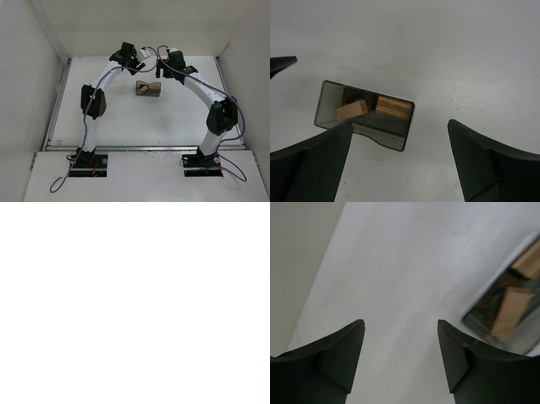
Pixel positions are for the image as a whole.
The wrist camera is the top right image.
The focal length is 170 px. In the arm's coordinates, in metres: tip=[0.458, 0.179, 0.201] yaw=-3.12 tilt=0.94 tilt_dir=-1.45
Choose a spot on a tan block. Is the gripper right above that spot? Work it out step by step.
Tan block: at (351, 110)
Going straight down, the gripper lands at: (416, 117)
Error right in the image: about -0.112 m
Error up in the image: about 0.015 m
Image right, in the arm's axes = (cos(yaw), sin(yaw)) = (cos(-3.12), sin(-3.12)) = (-1.000, -0.022)
Image up, in the arm's axes = (-sin(yaw), cos(yaw)) = (0.022, -1.000)
Move = error right * image right + error up * image up = -0.112 * (-1.000, -0.022) + 0.015 * (0.022, -1.000) = (0.112, -0.013) m
Goal = tip + move = (0.458, 0.179) + (0.112, -0.013) = (0.570, 0.166) m
Distance to move = sqrt(0.112^2 + (-0.013)^2) = 0.113 m
Lined up (within 0.02 m)? 0.113 >= 0.02, so no
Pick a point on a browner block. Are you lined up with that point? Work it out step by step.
Browner block: at (393, 107)
Going straight down, the gripper lands at: (416, 117)
Error right in the image: about -0.039 m
Error up in the image: about 0.020 m
Image right, in the arm's axes = (cos(yaw), sin(yaw)) = (cos(-3.12), sin(-3.12)) = (-1.000, -0.022)
Image up, in the arm's axes = (-sin(yaw), cos(yaw)) = (0.022, -1.000)
Move = error right * image right + error up * image up = -0.039 * (-1.000, -0.022) + 0.020 * (0.022, -1.000) = (0.039, -0.019) m
Goal = tip + move = (0.458, 0.179) + (0.039, -0.019) = (0.497, 0.160) m
Distance to move = sqrt(0.039^2 + (-0.019)^2) = 0.043 m
Lined up (within 0.02 m)? 0.043 >= 0.02, so no
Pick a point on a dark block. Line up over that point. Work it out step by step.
Dark block: at (354, 95)
Going straight down, the gripper lands at: (416, 117)
Error right in the image: about -0.123 m
Error up in the image: about 0.045 m
Image right, in the arm's axes = (cos(yaw), sin(yaw)) = (cos(-3.12), sin(-3.12)) = (-1.000, -0.022)
Image up, in the arm's axes = (-sin(yaw), cos(yaw)) = (0.022, -1.000)
Move = error right * image right + error up * image up = -0.123 * (-1.000, -0.022) + 0.045 * (0.022, -1.000) = (0.124, -0.042) m
Goal = tip + move = (0.458, 0.179) + (0.124, -0.042) = (0.582, 0.137) m
Distance to move = sqrt(0.124^2 + (-0.042)^2) = 0.131 m
Lined up already (within 0.02 m)? 0.131 >= 0.02, so no
